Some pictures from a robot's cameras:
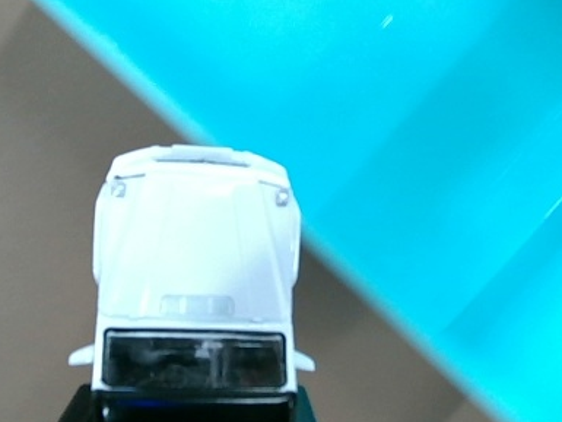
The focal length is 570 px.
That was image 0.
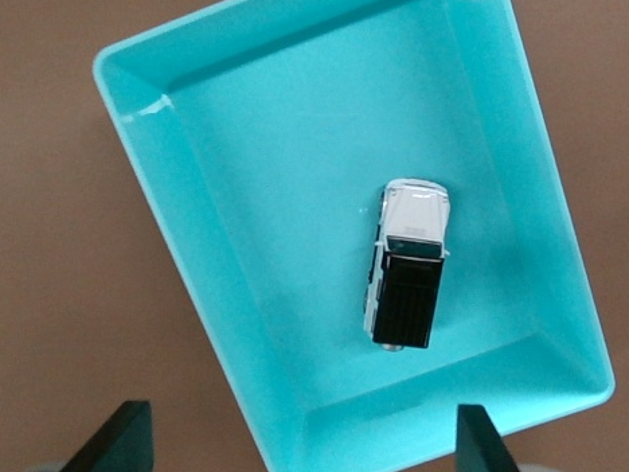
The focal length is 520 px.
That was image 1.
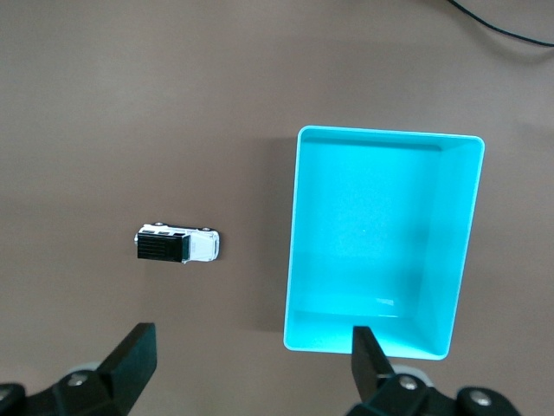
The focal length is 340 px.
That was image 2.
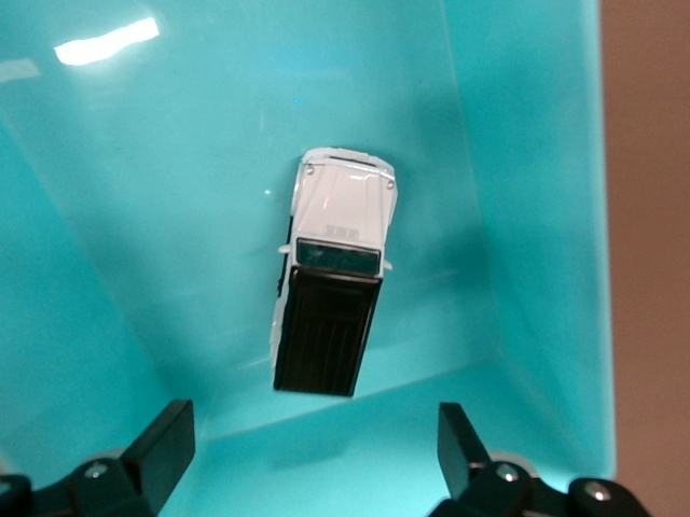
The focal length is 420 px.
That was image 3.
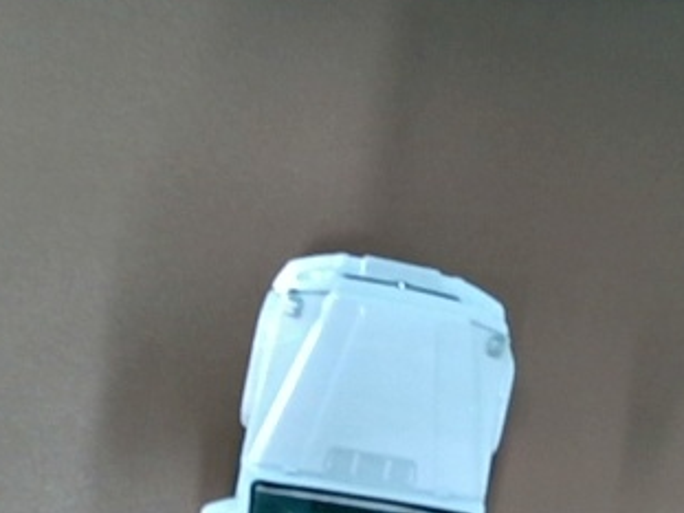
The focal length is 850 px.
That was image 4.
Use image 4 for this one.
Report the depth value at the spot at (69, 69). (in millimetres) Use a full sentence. The spot at (69, 69) is at a depth of 184 millimeters.
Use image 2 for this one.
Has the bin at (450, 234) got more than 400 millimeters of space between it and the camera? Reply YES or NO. YES.
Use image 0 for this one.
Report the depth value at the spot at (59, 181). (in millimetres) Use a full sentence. The range from the camera to the spot at (59, 181) is 290 millimeters.
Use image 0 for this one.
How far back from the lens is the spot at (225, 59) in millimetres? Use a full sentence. The camera is separated from the spot at (225, 59) by 300 millimeters.
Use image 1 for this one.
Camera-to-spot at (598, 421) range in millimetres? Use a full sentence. The distance from the camera to the spot at (598, 421) comes out to 450 millimeters.
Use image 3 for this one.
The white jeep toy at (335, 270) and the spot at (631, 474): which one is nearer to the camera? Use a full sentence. The nearer to the camera, of the white jeep toy at (335, 270) and the spot at (631, 474), is the white jeep toy at (335, 270).
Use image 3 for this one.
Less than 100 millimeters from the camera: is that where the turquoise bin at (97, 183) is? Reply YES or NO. NO.
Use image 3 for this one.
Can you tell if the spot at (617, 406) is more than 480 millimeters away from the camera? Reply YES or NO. NO.
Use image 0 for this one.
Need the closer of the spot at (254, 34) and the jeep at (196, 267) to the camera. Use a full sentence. Between the spot at (254, 34) and the jeep at (196, 267), the one more in the foreground is the jeep at (196, 267).
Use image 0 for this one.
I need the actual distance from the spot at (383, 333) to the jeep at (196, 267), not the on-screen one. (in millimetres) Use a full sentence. The Euclidean distance from the spot at (383, 333) to the jeep at (196, 267) measures 232 millimeters.
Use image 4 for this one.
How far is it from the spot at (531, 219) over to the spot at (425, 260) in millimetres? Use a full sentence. The real-world distance between the spot at (531, 219) and the spot at (425, 260) is approximately 25 millimeters.
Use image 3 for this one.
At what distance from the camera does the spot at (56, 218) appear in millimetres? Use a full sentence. Seen from the camera, the spot at (56, 218) lies at a depth of 217 millimeters.
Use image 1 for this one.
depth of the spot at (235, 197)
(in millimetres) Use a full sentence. From the look of it, the spot at (235, 197) is 421 millimeters from the camera.
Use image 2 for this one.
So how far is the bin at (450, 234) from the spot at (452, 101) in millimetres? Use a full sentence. The distance separating the bin at (450, 234) and the spot at (452, 101) is roughly 204 millimeters.
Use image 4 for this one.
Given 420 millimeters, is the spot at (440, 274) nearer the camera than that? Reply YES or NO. YES.
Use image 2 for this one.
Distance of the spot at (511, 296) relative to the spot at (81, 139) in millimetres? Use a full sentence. Taking depth into account, the spot at (81, 139) and the spot at (511, 296) are 765 millimeters apart.
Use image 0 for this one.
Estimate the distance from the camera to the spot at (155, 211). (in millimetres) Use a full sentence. The camera is separated from the spot at (155, 211) by 128 millimeters.
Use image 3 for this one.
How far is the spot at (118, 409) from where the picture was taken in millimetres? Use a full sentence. The camera depth at the spot at (118, 409) is 226 millimeters.
